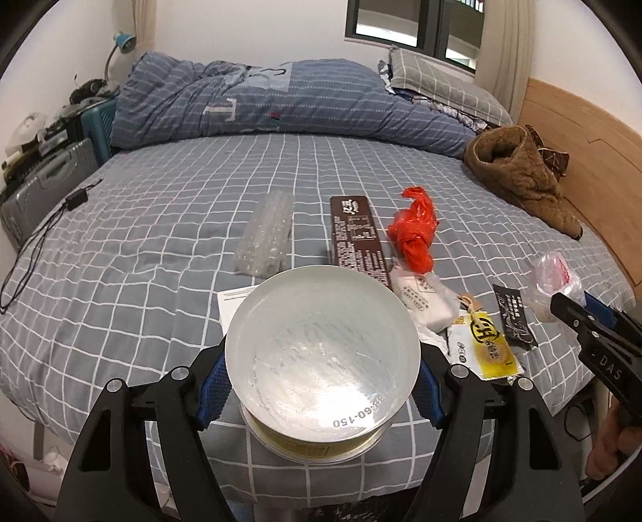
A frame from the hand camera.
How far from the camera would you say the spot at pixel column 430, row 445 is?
6.5 in

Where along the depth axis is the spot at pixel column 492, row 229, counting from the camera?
17.5 in

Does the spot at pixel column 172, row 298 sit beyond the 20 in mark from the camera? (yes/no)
no

